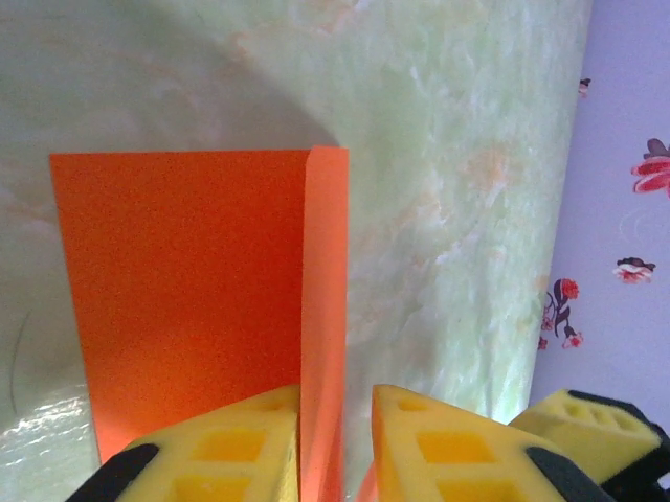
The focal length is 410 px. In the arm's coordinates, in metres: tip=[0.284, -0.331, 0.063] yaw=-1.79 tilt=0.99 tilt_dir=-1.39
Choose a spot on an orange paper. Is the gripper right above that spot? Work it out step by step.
Orange paper: pixel (205, 256)
Where the gripper would land: (244, 344)
Error right in the picture ≈ -0.008 m
Error up in the picture ≈ 0.026 m
Picture right, in the arm's axes = (cos(yaw), sin(yaw)) = (cos(-1.79), sin(-1.79)) = (-0.217, -0.976)
Picture up, in the arm's axes = (-sin(yaw), cos(yaw)) = (0.976, -0.217)
Move = error right · picture right + error up · picture up = -0.008 · (-0.217, -0.976) + 0.026 · (0.976, -0.217) = (0.027, 0.002) m
New position = tip + move = (0.284, -0.331) + (0.027, 0.002) = (0.311, -0.329) m
Length of the move = √(0.027² + 0.002²) = 0.027 m
Lined up (within 0.02 m)? 0.027 ≥ 0.02, so no
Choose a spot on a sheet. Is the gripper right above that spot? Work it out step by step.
Sheet: pixel (447, 98)
Where the gripper would land: (244, 344)
Error right in the picture ≈ 0.158 m
Error up in the picture ≈ 0.090 m
Picture right, in the arm's axes = (cos(yaw), sin(yaw)) = (cos(-1.79), sin(-1.79)) = (-0.217, -0.976)
Picture up, in the arm's axes = (-sin(yaw), cos(yaw)) = (0.976, -0.217)
Move = error right · picture right + error up · picture up = 0.158 · (-0.217, -0.976) + 0.090 · (0.976, -0.217) = (0.054, -0.174) m
New position = tip + move = (0.284, -0.331) + (0.054, -0.174) = (0.338, -0.505) m
Length of the move = √(0.054² + (-0.174)²) = 0.182 m
Lined up (within 0.02 m)? 0.182 ≥ 0.02, so no
